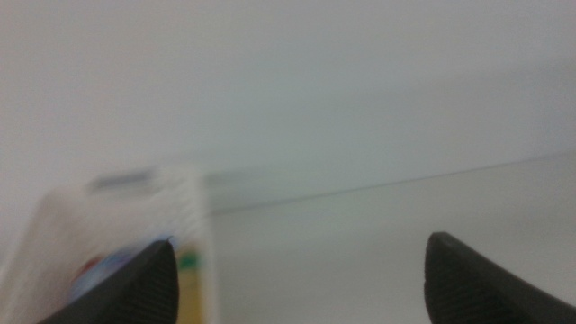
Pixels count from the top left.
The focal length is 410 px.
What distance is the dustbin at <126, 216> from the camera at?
50.8 centimetres

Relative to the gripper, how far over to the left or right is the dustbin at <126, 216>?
20.5 centimetres left

